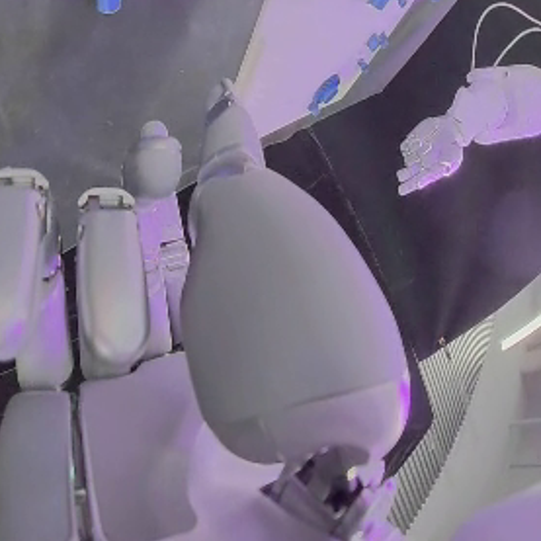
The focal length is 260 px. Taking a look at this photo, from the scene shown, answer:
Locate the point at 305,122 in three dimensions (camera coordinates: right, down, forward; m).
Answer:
(0.086, -0.259, 0.547)

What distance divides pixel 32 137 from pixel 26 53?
67 mm

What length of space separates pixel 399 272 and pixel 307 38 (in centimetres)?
109.4

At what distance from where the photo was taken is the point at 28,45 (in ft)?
0.269

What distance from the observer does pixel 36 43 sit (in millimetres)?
85

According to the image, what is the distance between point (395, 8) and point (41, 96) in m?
0.499

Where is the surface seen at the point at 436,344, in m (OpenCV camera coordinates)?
(0.827, 0.327, 1.214)

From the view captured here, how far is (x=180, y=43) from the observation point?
164 millimetres

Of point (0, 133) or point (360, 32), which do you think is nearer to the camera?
point (0, 133)

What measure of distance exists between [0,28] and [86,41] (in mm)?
57

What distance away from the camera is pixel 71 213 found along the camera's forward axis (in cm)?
24.5

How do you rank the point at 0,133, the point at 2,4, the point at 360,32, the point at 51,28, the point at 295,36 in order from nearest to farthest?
the point at 2,4 < the point at 51,28 < the point at 0,133 < the point at 295,36 < the point at 360,32

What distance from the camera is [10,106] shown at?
10.1 centimetres

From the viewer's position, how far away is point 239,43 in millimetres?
207

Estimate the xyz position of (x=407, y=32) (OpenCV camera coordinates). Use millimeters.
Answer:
(353, -420, 481)

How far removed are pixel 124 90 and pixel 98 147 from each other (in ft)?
0.195

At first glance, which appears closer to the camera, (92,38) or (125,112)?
(92,38)

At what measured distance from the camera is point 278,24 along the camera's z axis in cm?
21.2

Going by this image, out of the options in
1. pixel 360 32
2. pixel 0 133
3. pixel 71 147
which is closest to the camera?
pixel 0 133

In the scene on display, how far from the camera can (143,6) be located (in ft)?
0.384

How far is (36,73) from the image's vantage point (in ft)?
0.325
